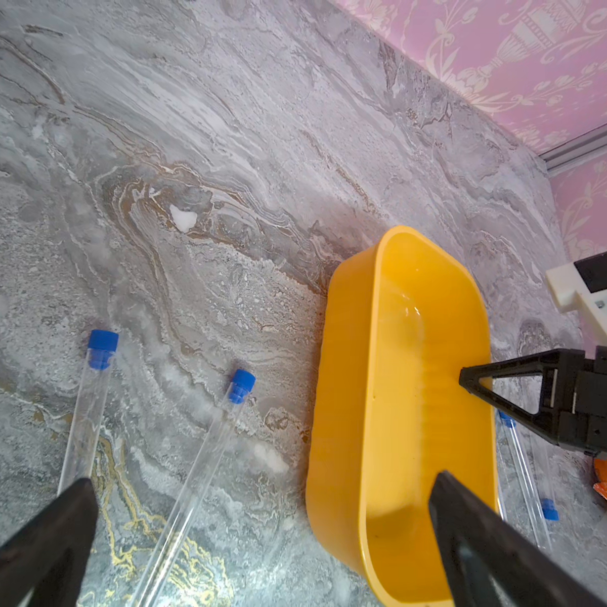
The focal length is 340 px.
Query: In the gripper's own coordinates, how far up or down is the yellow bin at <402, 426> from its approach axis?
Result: down by 6.3 inches
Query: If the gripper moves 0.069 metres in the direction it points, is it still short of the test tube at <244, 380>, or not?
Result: yes
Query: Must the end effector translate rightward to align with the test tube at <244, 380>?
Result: no
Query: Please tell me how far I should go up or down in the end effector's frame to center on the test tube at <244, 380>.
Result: down by 2.7 inches
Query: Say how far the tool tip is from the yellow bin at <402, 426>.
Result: 10.6 inches
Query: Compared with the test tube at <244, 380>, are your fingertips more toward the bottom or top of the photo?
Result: bottom
